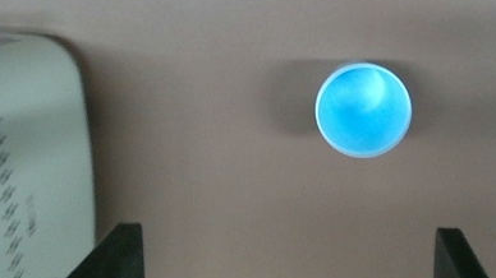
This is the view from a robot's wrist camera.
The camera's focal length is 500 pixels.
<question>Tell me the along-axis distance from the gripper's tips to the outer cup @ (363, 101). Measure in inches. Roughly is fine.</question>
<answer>approx. 12 inches</answer>
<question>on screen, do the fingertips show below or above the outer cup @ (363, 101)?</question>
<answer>below</answer>
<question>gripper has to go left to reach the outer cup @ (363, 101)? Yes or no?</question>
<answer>no</answer>
